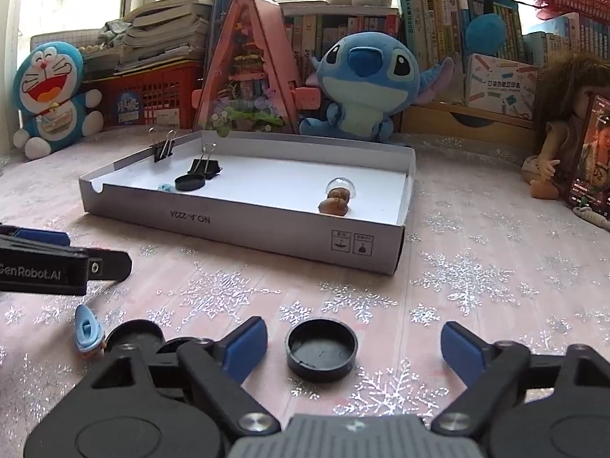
Q1. which way does the doll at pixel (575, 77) need to move to get to the blue Stitch plush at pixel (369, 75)? left or right?
A1. left

Q2. The spot occupied by the brown nut at pixel (339, 205) is where the blue Stitch plush at pixel (369, 75) needs to end up; what move in the camera's left/right, up/down and forward/back directions gets it there?
A2. 1.3in left, 7.6in down, 5.6in back

Q3. Consider the thicker black round cap at pixel (321, 347). Is the doll to its right or its left in the image?
A3. right

Q4. Would the thicker black round cap at pixel (321, 347) be too wide to fit between fingers spread 0.5in apart? Return a boolean.
A4. true

Q5. Answer up or down. In the frame, which way is the thicker black round cap at pixel (321, 347) from the doll?
A5. down

Q6. Moving the blue Stitch plush so it sits at the thicker black round cap at pixel (321, 347): farther from the camera, or closer to the camera?
A6. closer

Q7. If the gripper picked up the doll, would it bring it closer to the camera or farther from the camera to place it at the thicker black round cap at pixel (321, 347)?
A7. closer

